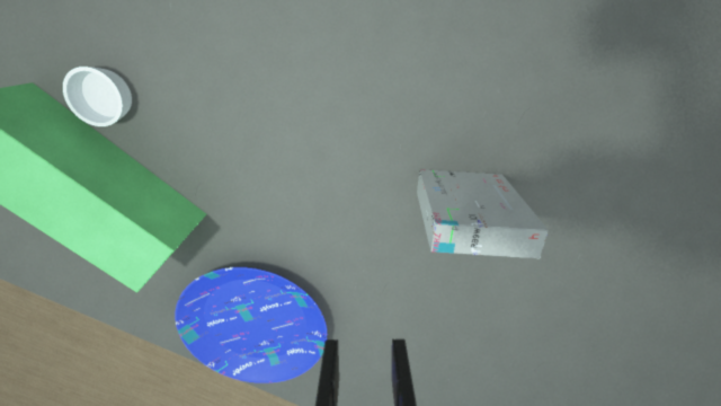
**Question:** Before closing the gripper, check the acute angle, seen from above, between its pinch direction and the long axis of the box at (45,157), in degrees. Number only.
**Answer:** 45

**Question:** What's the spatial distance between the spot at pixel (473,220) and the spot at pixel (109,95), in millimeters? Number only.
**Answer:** 332

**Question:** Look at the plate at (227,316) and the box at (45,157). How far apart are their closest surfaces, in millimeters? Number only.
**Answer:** 35

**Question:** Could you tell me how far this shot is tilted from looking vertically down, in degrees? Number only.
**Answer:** 26

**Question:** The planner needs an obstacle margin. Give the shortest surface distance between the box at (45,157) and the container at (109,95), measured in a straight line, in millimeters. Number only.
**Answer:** 15

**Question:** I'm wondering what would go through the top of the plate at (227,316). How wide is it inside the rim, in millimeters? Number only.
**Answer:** 172

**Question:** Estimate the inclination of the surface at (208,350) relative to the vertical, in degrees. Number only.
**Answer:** 60

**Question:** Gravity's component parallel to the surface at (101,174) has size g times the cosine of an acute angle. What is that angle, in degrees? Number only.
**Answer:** 0

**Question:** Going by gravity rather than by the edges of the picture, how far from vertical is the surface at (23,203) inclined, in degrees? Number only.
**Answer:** 90

